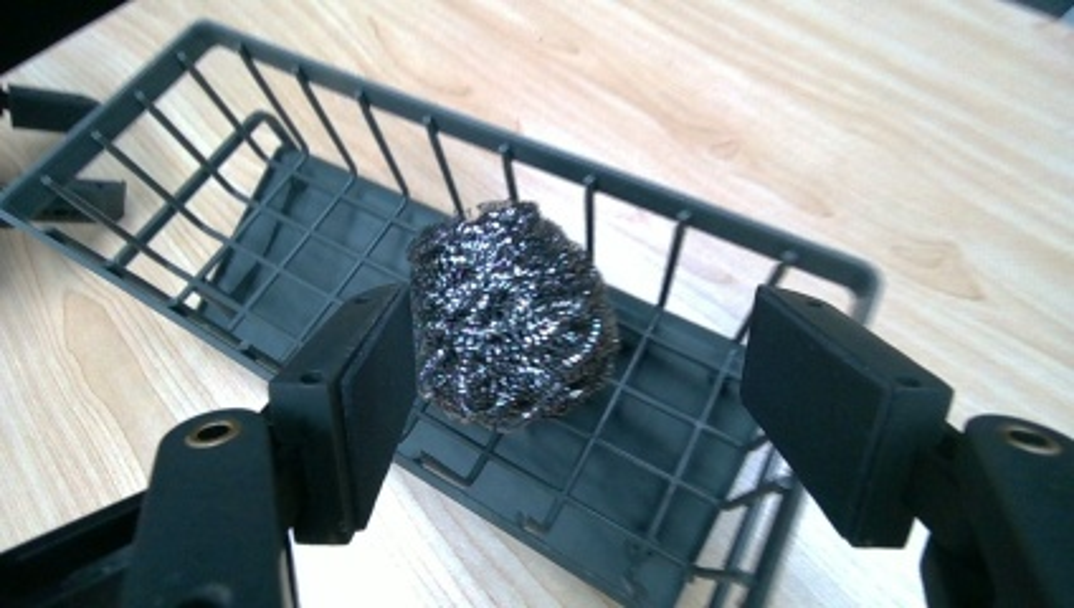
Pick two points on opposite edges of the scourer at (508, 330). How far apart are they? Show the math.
Actual size ≈ 5.2 cm
Edge pixels: (474, 219), (537, 420)
Apparent size = √((537 − 474)² + (420 − 219)²) = 211 px
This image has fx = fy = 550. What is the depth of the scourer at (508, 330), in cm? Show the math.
Depth = focal length × actual size ÷ apparent size = 550 × 5.2 ÷ 211 = 13.6 cm
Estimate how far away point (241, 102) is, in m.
0.32
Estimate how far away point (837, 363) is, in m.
0.07
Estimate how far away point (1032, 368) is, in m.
0.21
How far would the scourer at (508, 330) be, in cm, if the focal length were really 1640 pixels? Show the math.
Depth = focal length × actual size ÷ apparent size = 1640 × 5.2 ÷ 211 = 40.4 cm
